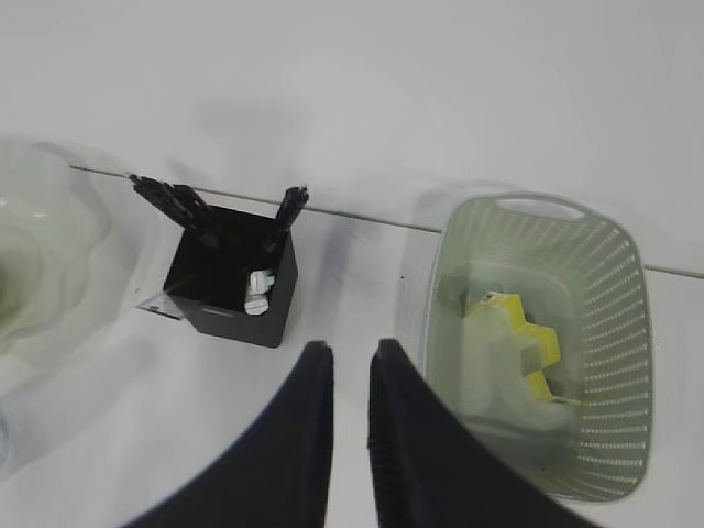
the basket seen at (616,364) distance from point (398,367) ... 37 centimetres
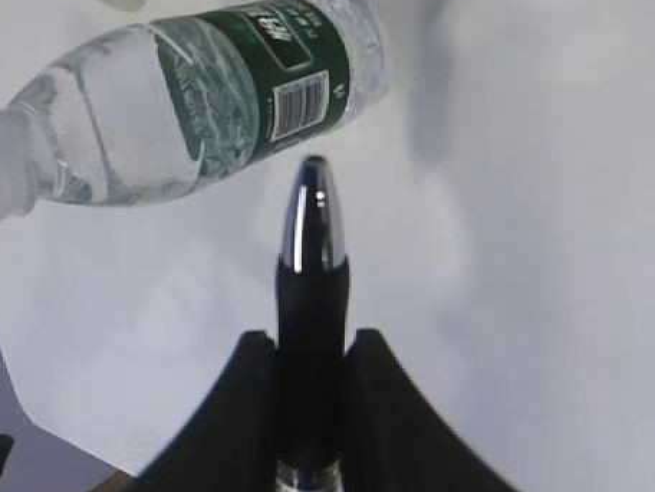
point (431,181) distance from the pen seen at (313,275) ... 21 centimetres
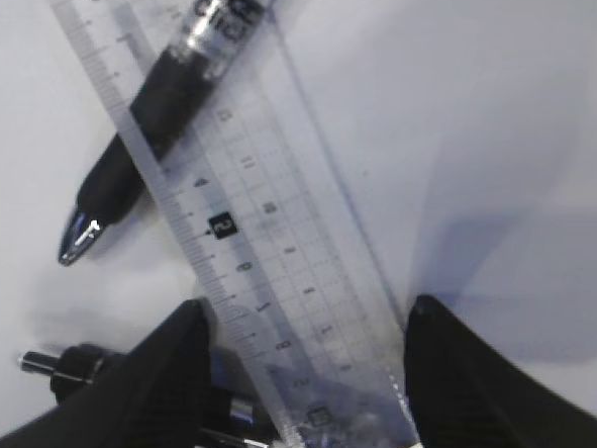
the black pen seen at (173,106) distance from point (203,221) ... 3 centimetres
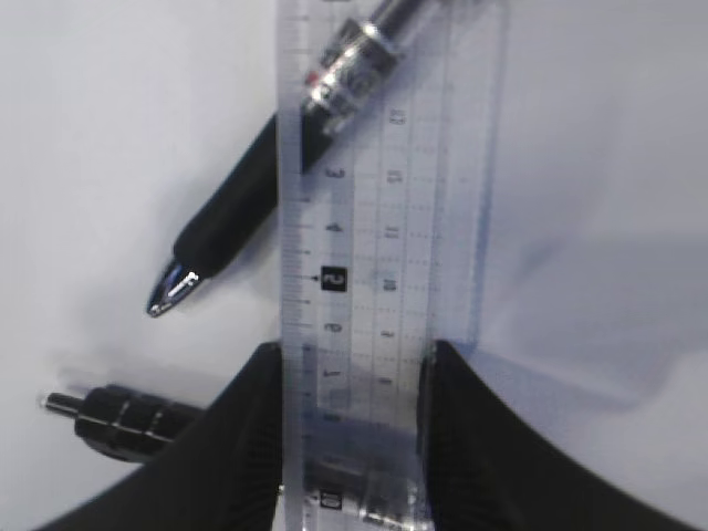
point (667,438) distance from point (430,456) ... 5 centimetres
